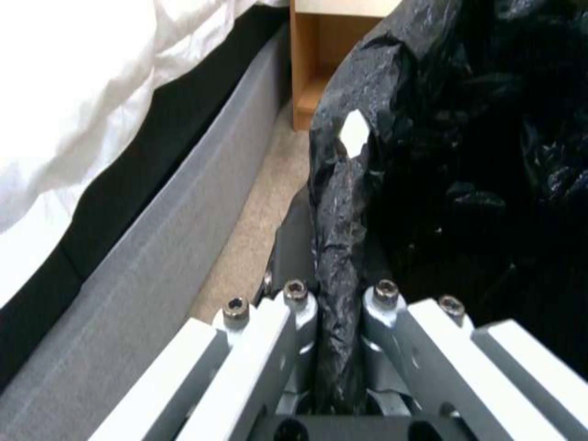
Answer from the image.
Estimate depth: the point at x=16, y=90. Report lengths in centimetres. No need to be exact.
22cm
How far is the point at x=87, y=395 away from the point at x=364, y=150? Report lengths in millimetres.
453mm
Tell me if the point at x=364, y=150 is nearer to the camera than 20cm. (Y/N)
Y
